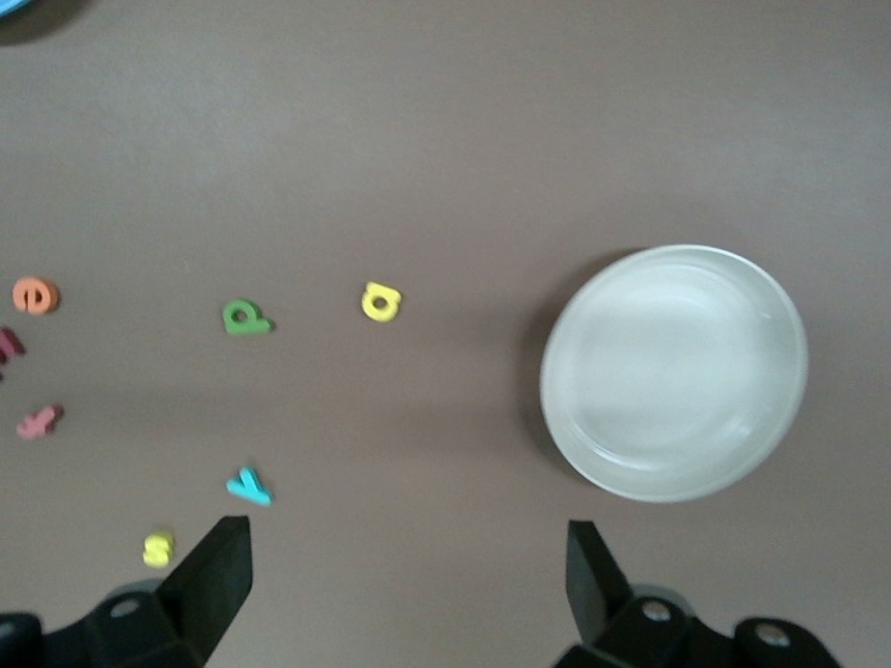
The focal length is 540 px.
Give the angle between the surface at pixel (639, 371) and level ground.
1°
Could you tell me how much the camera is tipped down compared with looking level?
77°
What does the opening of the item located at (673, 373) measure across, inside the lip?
19.0 centimetres
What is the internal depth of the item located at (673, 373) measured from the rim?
2.0 centimetres
